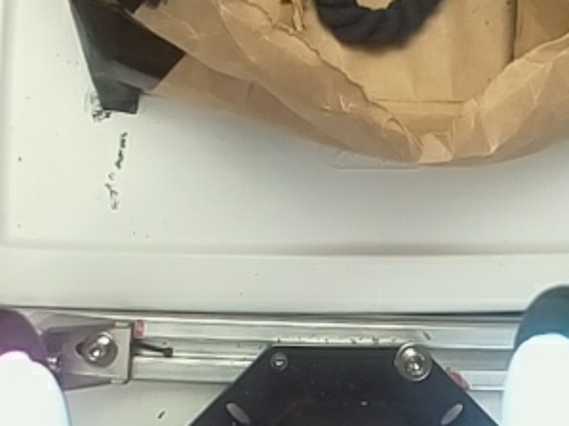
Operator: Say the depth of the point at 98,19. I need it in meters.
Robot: 0.206 meters
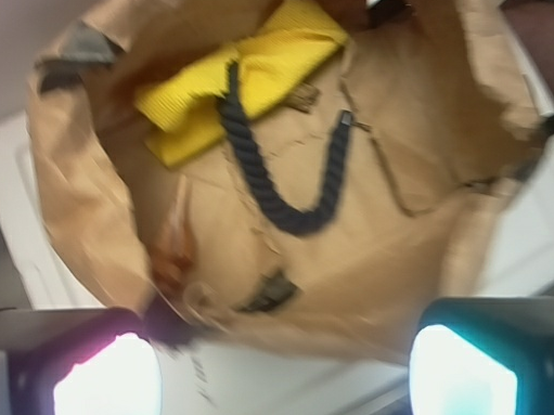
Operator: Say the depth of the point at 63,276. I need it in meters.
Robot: 0.242 meters
